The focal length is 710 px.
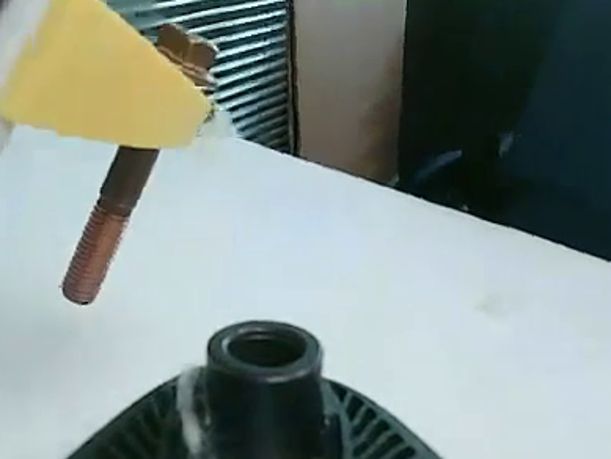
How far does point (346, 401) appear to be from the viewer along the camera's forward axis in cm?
12.3

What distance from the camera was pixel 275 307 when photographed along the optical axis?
0.35 m

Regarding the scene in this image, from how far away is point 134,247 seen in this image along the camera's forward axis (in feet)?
1.31

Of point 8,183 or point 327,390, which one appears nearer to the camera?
point 327,390

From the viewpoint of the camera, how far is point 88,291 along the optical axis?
0.18 metres

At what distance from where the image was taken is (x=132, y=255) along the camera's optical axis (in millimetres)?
390

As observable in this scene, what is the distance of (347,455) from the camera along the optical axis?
0.11m

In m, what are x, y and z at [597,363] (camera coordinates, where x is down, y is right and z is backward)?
(0.066, 0.143, -0.345)

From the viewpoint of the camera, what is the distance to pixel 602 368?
341 mm

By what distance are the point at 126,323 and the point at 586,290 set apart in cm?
25.6

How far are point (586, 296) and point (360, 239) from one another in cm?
13.1

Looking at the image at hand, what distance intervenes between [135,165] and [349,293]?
0.22 m

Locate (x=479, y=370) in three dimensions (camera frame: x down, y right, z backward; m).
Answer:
(0.066, 0.082, -0.328)

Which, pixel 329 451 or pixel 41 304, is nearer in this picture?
pixel 329 451

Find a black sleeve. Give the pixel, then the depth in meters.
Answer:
[259,431], 0.111 meters

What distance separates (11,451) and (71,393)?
36 mm

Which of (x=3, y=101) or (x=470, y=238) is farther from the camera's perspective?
(x=470, y=238)

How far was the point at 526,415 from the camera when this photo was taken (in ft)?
1.00
